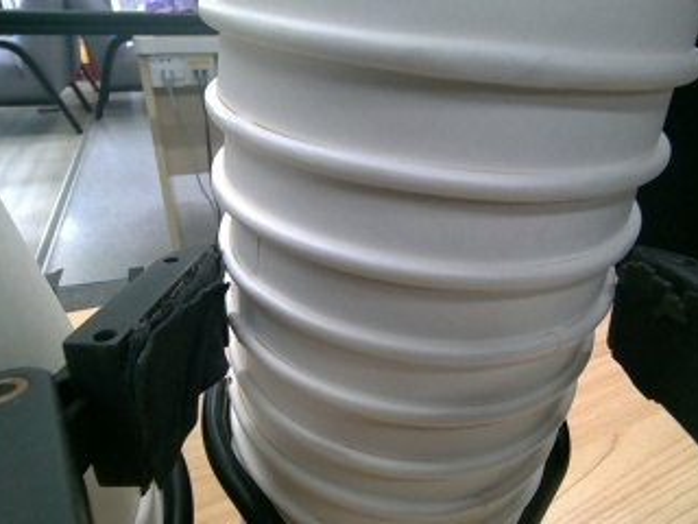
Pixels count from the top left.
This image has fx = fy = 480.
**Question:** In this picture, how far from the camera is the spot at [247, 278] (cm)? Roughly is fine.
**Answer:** 8 cm

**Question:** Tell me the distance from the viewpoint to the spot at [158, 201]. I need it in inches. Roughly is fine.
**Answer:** 82 in

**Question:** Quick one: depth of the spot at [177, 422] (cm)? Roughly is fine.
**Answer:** 8 cm

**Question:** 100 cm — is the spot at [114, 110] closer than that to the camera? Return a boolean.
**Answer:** false

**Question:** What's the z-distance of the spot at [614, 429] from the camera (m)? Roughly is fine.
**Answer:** 0.28 m

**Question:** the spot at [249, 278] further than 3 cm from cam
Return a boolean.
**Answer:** true

